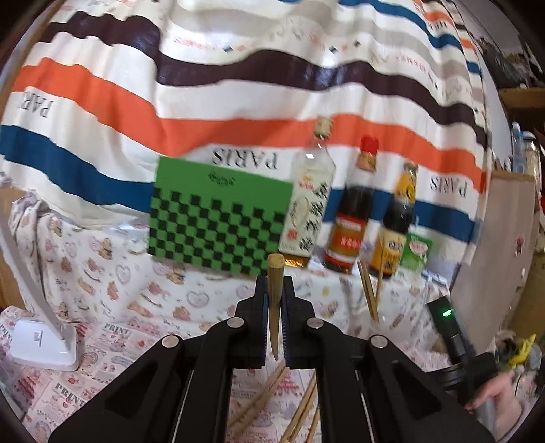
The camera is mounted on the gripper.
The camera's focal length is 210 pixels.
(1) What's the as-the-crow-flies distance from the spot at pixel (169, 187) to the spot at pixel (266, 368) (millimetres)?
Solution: Roughly 298 millimetres
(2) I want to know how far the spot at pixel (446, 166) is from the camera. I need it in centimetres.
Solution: Roughly 35.3 centimetres
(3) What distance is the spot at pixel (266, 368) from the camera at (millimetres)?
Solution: Roughly 276 millimetres
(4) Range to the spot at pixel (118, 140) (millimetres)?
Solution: Roughly 238 millimetres
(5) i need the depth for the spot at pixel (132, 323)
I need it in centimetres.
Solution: Roughly 27.4 centimetres
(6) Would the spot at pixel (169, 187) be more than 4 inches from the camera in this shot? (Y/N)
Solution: Y
